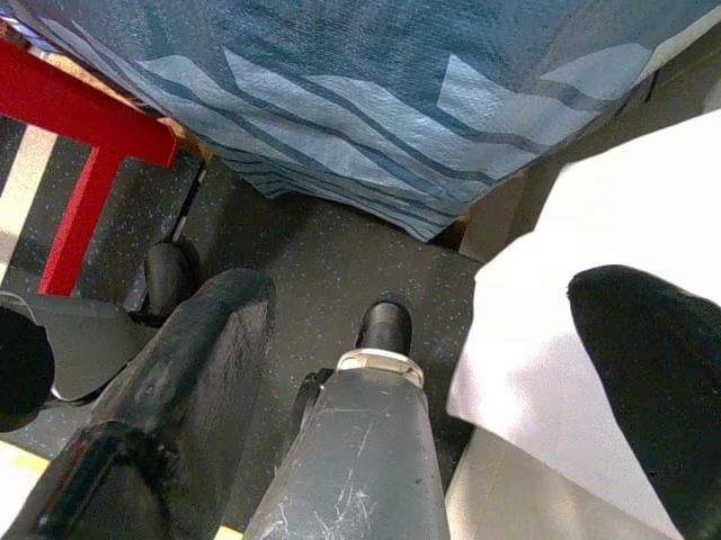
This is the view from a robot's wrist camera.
Tell me which of the spot at column 95, row 109 and the spot at column 630, row 57 sits nearer to the lens.
the spot at column 630, row 57
how far is it the spot at column 454, row 92 to the spot at column 630, row 57
Give it in inches.
about 3.3 inches
Give me the difference in range between the spot at column 373, row 127 and the spot at column 495, row 102, the first being farther. Give it in inches.
about 2.4 inches
Please tell me the depth of the spot at column 207, row 523 as seen from the camera. Give it in inches.
about 2.7 inches
Please give distance of the spot at column 653, row 60 from the spot at column 95, row 109. Give it in inches.
about 20.6 inches
what depth is the spot at column 653, row 60 at
Give it in inches.
about 8.8 inches
Please tell me the depth of the spot at column 454, row 92 as seen from the camera. Give it in inches.
about 9.0 inches
